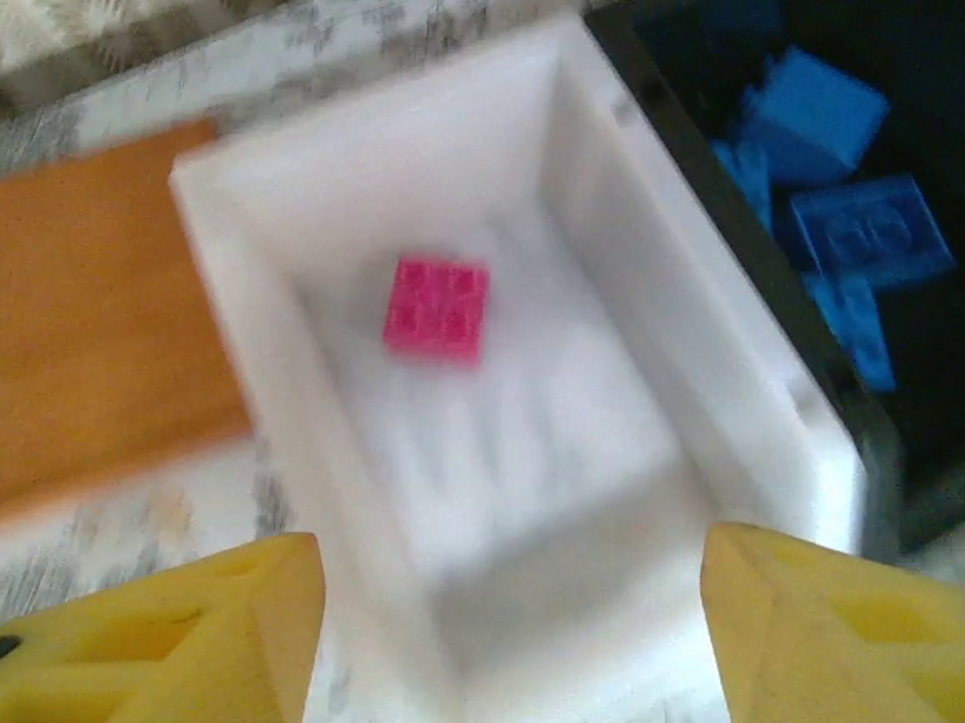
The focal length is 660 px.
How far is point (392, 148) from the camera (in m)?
0.19
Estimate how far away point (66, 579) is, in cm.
20.9
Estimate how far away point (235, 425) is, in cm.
20.9
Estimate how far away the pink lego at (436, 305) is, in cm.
22.5
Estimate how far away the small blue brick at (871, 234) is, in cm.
23.0
